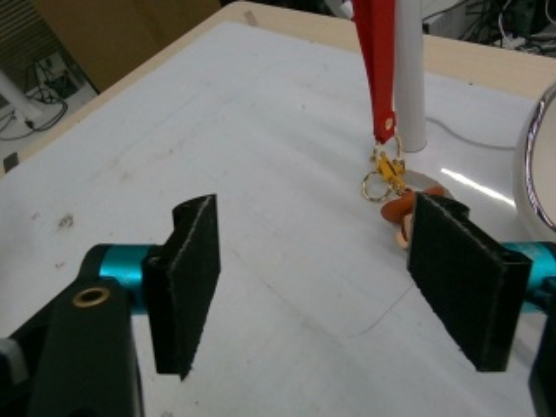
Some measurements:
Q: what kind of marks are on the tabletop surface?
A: scuffs, scratches and small brownish stains
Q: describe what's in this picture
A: A gripper's two black jaws are over a scuffed white tabletop, with a red strap and a small charm hanging from it near a white post.
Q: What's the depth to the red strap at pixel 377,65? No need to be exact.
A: 211 millimeters
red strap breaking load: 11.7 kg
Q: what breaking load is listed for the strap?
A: 11.7 kg
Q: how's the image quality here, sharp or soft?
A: a bit soft and grainy
